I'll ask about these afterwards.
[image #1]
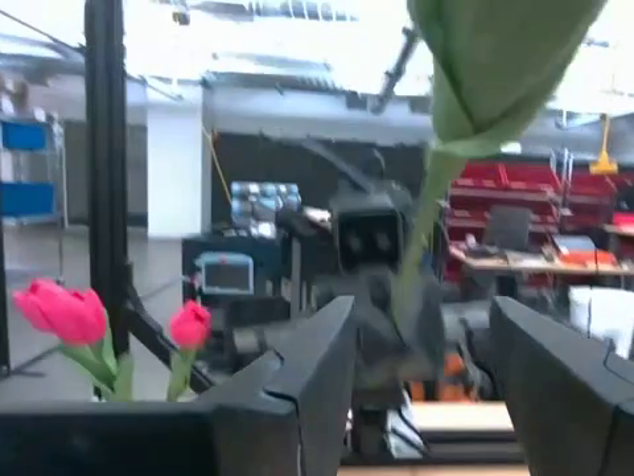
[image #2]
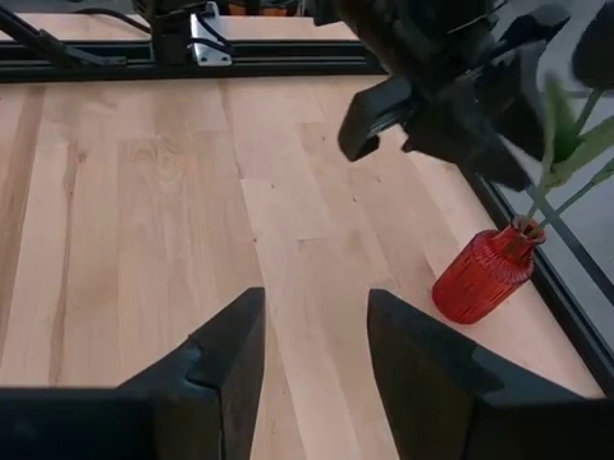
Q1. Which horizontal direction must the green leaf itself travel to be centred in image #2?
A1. left

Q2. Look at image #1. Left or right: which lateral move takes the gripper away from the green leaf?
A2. right

